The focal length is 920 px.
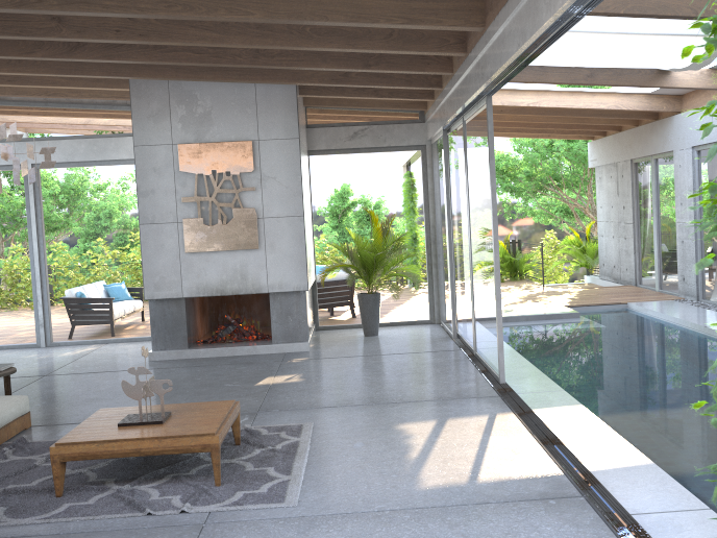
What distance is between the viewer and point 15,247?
13.8 meters

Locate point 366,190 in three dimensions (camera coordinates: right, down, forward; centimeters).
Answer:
(12, -117, 1379)

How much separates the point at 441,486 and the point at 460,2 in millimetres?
3947

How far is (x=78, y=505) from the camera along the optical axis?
5.71m

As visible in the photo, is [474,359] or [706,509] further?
[474,359]

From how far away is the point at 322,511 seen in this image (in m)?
5.29

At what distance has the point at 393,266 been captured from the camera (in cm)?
1268

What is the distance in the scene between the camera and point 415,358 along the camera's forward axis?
1067cm

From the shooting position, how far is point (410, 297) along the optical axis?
547 inches

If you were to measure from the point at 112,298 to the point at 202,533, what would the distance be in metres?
9.28

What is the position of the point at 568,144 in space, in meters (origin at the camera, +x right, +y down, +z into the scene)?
(5.22, -3.10, 22.75)

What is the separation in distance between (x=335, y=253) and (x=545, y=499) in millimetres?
8880

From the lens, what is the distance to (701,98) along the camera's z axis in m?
14.2

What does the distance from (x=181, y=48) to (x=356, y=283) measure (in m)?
5.14

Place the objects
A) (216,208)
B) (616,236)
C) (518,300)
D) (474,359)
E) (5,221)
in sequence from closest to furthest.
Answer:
(474,359) → (216,208) → (5,221) → (518,300) → (616,236)

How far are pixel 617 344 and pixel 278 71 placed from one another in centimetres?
524

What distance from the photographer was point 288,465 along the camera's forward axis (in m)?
6.30

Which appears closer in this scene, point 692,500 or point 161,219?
point 692,500

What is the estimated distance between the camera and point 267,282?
11709 mm

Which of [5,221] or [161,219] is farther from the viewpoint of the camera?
[5,221]

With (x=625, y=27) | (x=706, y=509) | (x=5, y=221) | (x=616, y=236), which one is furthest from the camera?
(x=616, y=236)

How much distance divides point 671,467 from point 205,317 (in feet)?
28.3

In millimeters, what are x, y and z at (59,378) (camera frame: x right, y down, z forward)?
(-3394, 1253, 10735)
